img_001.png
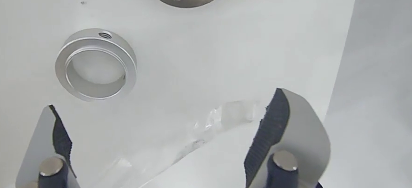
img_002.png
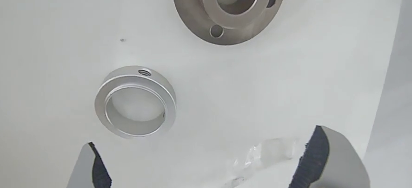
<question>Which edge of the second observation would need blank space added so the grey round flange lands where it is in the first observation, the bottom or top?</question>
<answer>bottom</answer>
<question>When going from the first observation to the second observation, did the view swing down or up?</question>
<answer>up</answer>
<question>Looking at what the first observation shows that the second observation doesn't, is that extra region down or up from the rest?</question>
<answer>down</answer>
